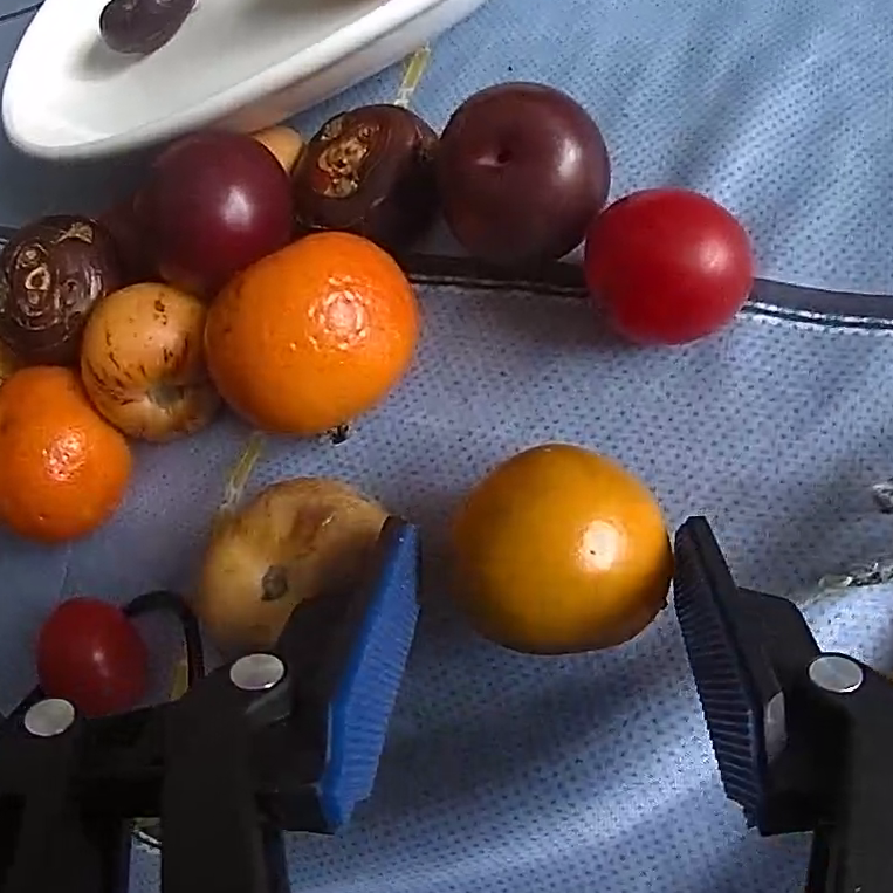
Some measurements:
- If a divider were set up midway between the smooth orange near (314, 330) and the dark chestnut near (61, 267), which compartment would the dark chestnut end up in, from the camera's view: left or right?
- left
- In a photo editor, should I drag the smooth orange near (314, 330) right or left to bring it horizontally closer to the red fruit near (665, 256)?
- right
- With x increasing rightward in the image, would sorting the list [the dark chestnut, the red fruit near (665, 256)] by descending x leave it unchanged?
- no
